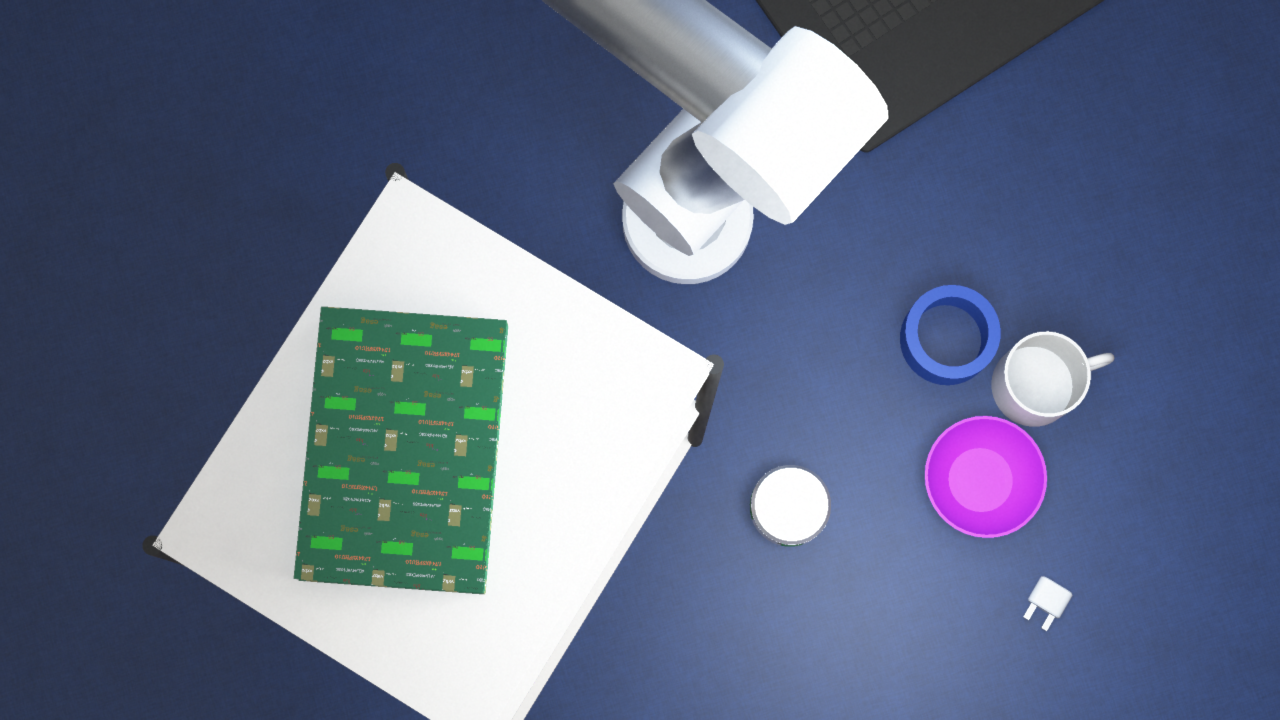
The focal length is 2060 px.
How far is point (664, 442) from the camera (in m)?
1.720
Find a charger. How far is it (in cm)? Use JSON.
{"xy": [1048, 600], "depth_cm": 218.6}
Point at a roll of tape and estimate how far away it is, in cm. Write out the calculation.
Pixel: (970, 306)
Opposite edges: (914, 371), (985, 299)
Size in the image = √((985 - 914)² + (371 - 299)²) = 101 px
True size ≈ 10.9 cm
Depth = focal length · true size / size in the image = 2060 · 10.9 / 101 = 222.3 cm
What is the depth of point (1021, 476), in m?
2.212
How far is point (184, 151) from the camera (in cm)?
227.6
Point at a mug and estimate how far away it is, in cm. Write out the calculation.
Pixel: (1043, 378)
Opposite edges: (1010, 418), (1072, 340)
Size in the image = √((1072 - 1010)² + (418 - 340)²) = 100 px
True size ≈ 10.5 cm
Depth = focal length · true size / size in the image = 2060 · 10.5 / 100 = 216.3 cm
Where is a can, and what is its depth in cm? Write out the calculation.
Pixel: (790, 505)
Opposite edges: (790, 465), (790, 546)
Size in the image = 546 - 465 = 81 px
True size ≈ 8.6 cm
Depth = focal length · true size / size in the image = 2060 · 8.6 / 81 = 218.7 cm
